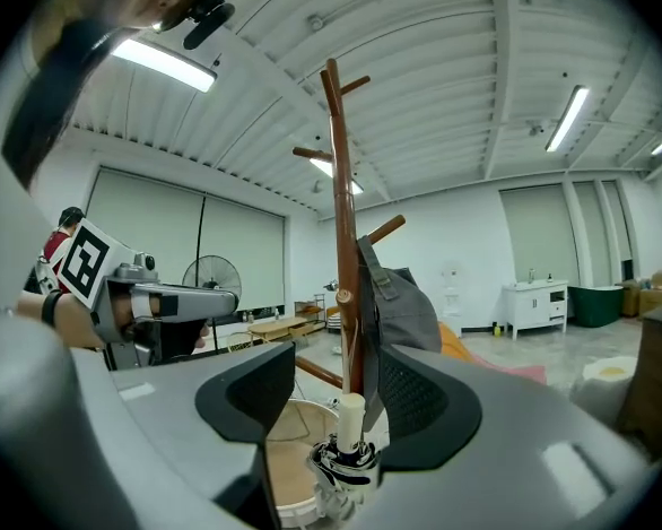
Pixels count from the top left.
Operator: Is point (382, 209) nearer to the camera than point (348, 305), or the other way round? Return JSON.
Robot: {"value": "point (348, 305)"}
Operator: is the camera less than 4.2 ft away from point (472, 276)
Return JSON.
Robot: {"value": false}
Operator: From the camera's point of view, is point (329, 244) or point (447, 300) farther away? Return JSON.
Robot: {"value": "point (329, 244)"}
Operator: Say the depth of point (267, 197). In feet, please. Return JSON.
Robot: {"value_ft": 10.3}
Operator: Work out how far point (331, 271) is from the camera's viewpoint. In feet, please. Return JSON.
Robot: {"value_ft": 13.6}
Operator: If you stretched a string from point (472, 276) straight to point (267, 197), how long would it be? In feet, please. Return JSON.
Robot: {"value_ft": 13.3}
